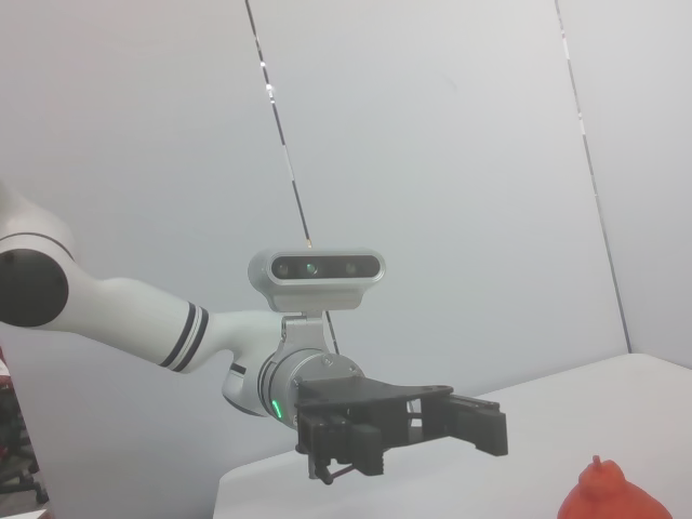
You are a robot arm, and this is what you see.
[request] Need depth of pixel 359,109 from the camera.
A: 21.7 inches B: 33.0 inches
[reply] B: 33.0 inches
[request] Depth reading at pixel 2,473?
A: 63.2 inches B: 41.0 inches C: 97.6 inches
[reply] C: 97.6 inches
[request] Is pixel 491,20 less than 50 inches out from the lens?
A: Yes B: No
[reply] A: Yes
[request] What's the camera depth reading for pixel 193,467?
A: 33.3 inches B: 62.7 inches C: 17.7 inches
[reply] A: 33.3 inches
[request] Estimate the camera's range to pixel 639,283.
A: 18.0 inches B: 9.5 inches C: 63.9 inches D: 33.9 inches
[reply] D: 33.9 inches
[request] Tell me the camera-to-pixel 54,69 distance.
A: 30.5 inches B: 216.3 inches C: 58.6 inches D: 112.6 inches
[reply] A: 30.5 inches
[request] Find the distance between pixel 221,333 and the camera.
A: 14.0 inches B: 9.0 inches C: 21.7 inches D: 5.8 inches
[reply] C: 21.7 inches
